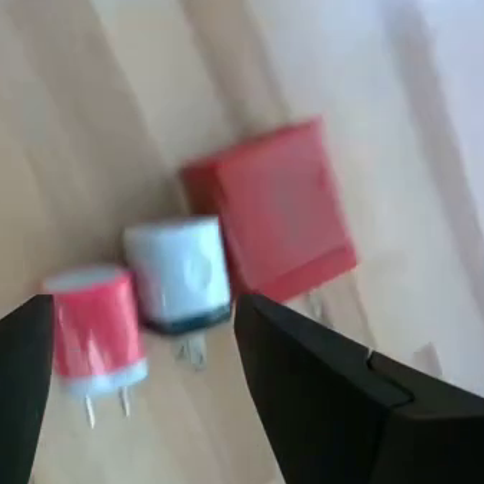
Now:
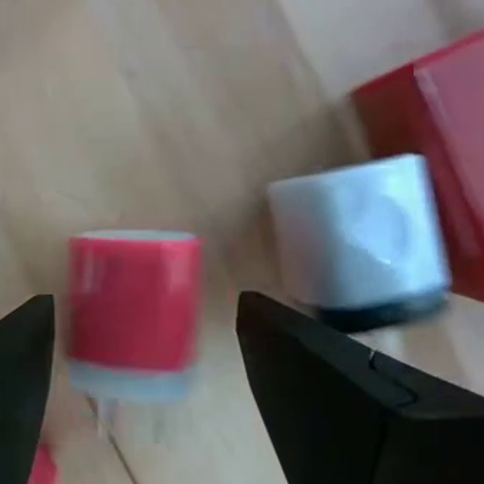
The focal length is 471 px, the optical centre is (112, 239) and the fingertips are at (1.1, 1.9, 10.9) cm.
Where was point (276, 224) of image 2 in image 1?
[129, 260]
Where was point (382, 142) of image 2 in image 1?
[198, 206]
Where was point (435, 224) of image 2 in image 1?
[225, 265]
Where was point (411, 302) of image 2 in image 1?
[210, 315]
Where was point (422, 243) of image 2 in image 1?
[217, 278]
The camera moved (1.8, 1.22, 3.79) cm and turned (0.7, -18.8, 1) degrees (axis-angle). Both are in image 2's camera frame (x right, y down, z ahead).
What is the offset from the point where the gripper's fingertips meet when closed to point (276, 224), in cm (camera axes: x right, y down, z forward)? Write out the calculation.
In image 1: (129, 260)
Lens distortion: small
With the camera's turn undone = (129, 260) rotated by (-0.7, 18.8, -1) degrees = (292, 266)
Shift in y = 266 - 224 = 42 px
Pixels from centre = 266 - 239 = 27 px
Depth = (focal length * move down - pixels from centre * move ahead) / shift = (471 * 1.22 - 27 * 3.79) / 42 = (574.62 - 102.33) / 42 = 472.29 / 42 = 11.2 cm
Right of the camera = (x - centre x) * depth / focal length = (276 - 112) * 11.2 / 471 = 3.9 cm
Down from the camera = (y - centre y) * depth / focal length = (224 - 239) * 11.2 / 471 = -0.4 cm
Offset = (right, down, depth) - fingertips = (3.9, -0.4, 11.2) - (1.1, 1.9, 10.9) = (2.8, -2.3, 0.3) cm
Between the fingers? no
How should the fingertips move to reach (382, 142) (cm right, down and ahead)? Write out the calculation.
In image 1: (198, 206)
Lens distortion: small
With the camera's turn undone = (198, 206) rotated by (-0.7, 18.8, -1) degrees = (374, 205)
Shift in y = 205 - 142 = 63 px
Pixels from centre = 205 - 239 = -34 px
Depth = (focal length * move down - pixels from centre * move ahead) / shift = (471 * 1.22 - (-34) * 3.79) / 63 = (574.62 - (-128.86)) / 63 = 703.48 / 63 = 11.2 cm
Right of the camera = (x - centre x) * depth / focal length = (382 - 112) * 11.2 / 471 = 6.4 cm
Down from the camera = (y - centre y) * depth / focal length = (142 - 239) * 11.2 / 471 = -2.3 cm
Offset = (right, down, depth) - fingertips = (6.4, -2.3, 11.2) - (1.1, 1.9, 10.9) = (5.3, -4.2, 0.3) cm
Between the fingers? no
